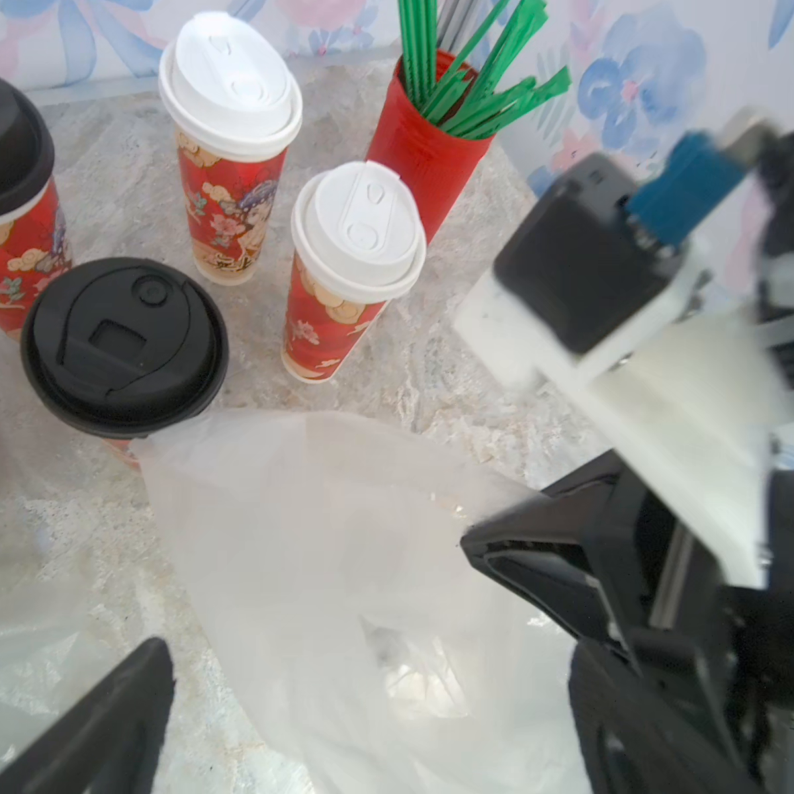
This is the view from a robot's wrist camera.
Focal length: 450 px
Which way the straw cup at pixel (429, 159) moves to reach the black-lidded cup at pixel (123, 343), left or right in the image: left.
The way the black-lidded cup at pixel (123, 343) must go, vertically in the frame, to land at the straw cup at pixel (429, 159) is up.
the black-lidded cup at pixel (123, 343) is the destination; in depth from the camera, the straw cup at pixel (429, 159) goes closer
